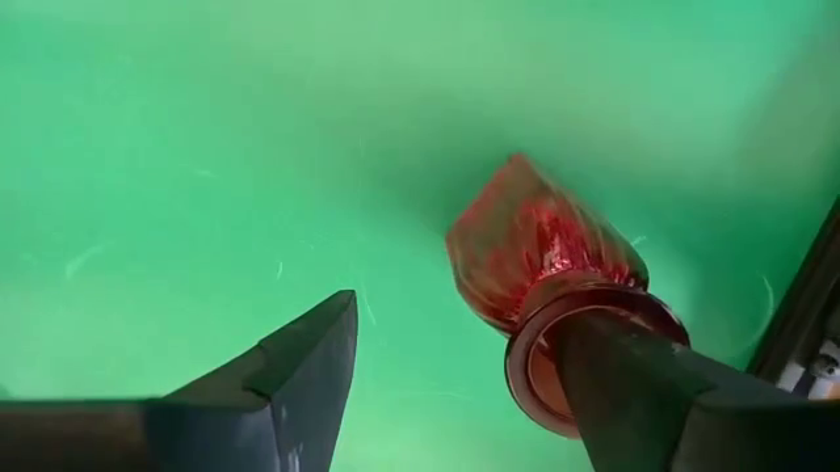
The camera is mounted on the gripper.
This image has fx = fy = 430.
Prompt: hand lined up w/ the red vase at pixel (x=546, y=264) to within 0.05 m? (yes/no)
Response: Yes.

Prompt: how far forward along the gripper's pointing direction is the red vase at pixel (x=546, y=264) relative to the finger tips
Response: 0.4 in.

